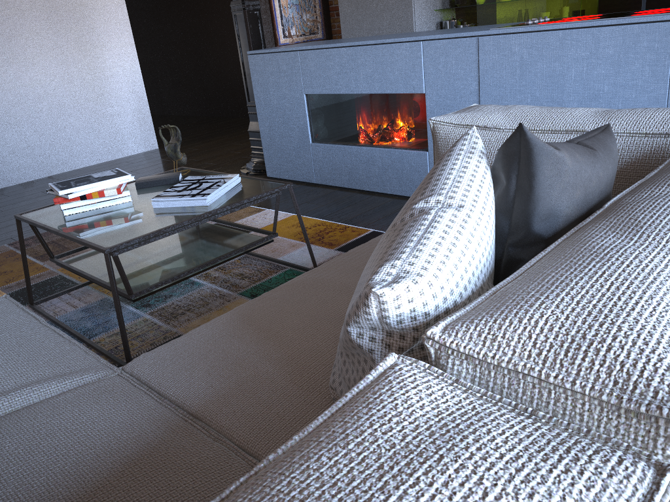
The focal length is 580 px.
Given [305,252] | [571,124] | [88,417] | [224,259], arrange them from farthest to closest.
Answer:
[305,252]
[224,259]
[571,124]
[88,417]

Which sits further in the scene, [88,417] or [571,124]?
[571,124]

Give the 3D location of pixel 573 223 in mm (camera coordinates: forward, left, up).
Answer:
(938, -385, 50)

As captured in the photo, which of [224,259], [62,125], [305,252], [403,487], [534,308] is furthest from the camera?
[62,125]

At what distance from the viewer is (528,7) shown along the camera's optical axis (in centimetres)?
500

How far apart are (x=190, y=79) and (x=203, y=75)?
32 cm

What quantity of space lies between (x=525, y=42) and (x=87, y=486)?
2.37 meters

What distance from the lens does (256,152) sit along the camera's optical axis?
427 centimetres

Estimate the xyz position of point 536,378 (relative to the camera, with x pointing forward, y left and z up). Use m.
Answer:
(0.52, -0.18, -0.11)

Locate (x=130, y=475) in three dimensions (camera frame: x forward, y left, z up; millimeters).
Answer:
(815, 287, -310)

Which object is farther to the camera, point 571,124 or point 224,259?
point 224,259

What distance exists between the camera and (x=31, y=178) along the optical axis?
4908mm

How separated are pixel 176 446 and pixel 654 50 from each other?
7.13ft

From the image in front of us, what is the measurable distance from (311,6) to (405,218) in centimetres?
655

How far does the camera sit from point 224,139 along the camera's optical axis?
5736 mm

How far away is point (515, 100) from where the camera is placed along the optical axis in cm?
259

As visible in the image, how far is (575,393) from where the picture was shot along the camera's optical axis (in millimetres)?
498

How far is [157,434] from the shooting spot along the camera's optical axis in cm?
93

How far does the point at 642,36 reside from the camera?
2.16m

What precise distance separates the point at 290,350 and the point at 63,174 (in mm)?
4598

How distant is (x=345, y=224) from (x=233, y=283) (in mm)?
752

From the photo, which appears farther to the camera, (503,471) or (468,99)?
(468,99)

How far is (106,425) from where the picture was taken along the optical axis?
3.10 feet
